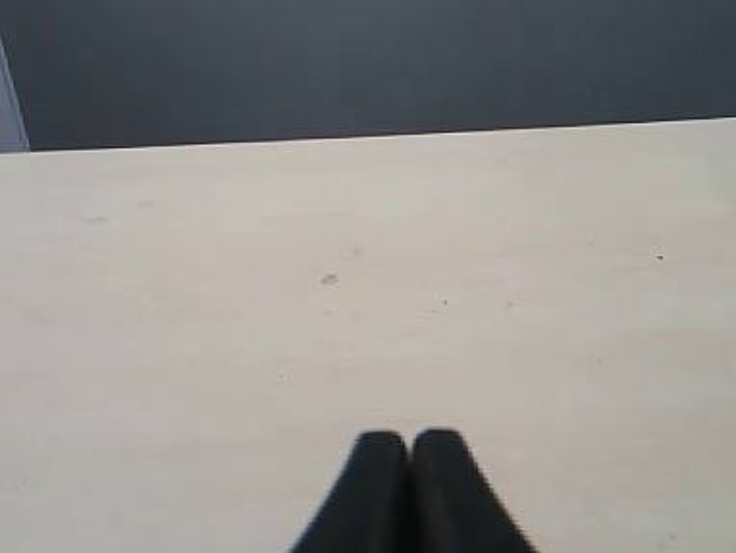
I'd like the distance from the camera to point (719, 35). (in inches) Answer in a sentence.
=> The camera is separated from point (719, 35) by 33.3 inches.
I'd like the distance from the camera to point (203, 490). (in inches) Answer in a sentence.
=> The camera is separated from point (203, 490) by 15.6 inches.
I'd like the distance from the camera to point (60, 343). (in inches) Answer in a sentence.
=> The camera is separated from point (60, 343) by 19.5 inches.
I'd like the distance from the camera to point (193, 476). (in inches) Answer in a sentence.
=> The camera is separated from point (193, 476) by 15.9 inches.
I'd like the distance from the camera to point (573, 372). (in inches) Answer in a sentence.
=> The camera is separated from point (573, 372) by 17.6 inches.
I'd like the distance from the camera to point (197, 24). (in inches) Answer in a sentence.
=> The camera is separated from point (197, 24) by 34.2 inches.
